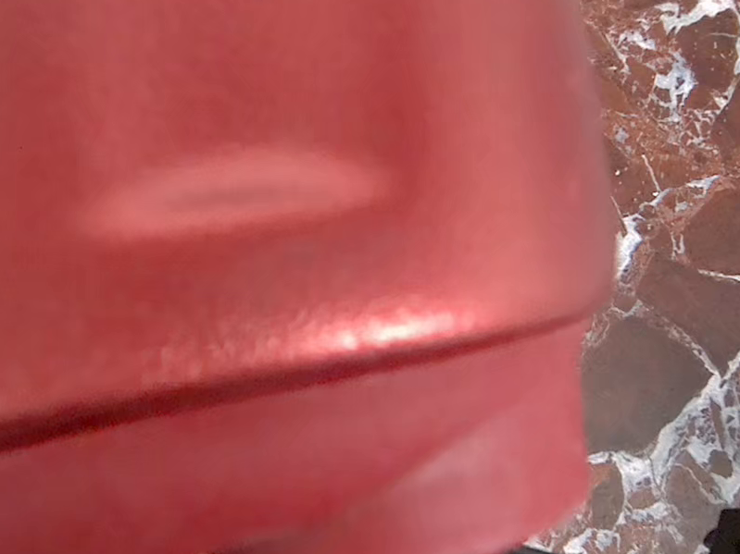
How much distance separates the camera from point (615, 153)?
350mm

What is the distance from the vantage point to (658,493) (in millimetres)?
338

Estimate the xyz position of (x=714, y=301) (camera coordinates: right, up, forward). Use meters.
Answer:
(0.177, -0.010, 0.360)

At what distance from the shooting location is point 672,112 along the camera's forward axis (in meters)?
0.365

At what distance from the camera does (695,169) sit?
365 millimetres

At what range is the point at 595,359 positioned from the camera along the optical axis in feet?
1.098

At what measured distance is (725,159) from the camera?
1.221 ft

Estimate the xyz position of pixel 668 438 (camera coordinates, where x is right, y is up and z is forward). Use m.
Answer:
(0.145, -0.074, 0.343)

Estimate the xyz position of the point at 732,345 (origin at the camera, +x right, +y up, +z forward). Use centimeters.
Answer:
(18.5, -3.2, 36.0)

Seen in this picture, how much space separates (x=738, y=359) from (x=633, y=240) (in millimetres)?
80

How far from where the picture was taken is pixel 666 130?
1.187 feet

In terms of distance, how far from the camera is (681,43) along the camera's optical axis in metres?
0.371

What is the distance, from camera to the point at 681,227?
0.358m
